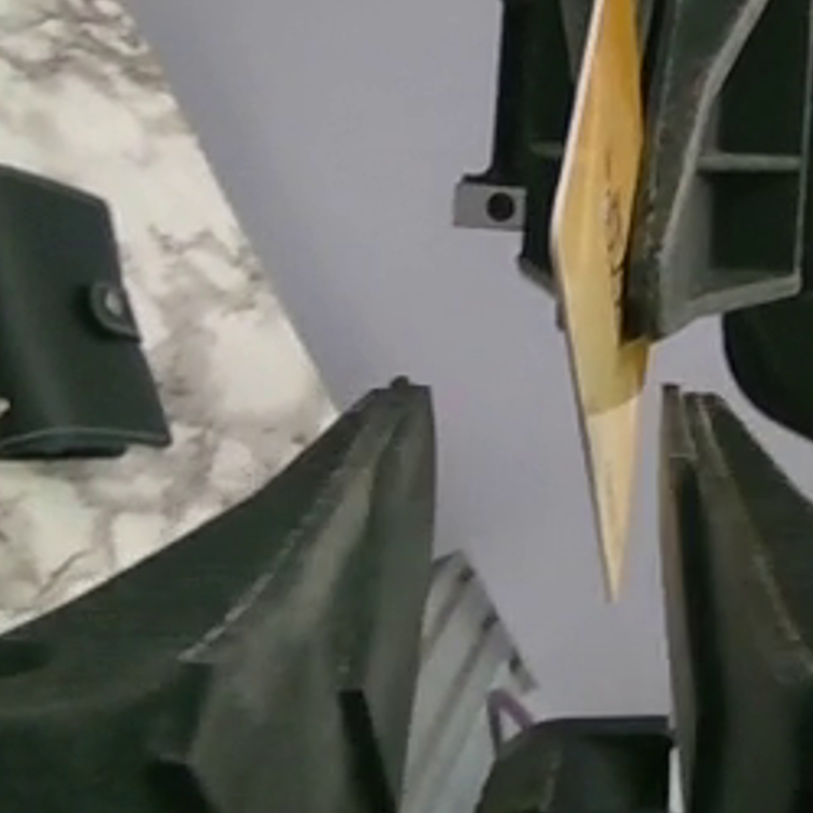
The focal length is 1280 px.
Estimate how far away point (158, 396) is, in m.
0.486
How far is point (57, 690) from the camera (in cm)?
6.4
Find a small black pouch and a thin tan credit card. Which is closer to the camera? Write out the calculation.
Small black pouch: at (27, 249), depth ~ 44.7 cm
Thin tan credit card: at (602, 158), depth ~ 16.7 cm
Depths: 16.7 < 44.7
Closer: thin tan credit card
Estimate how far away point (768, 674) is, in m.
0.073
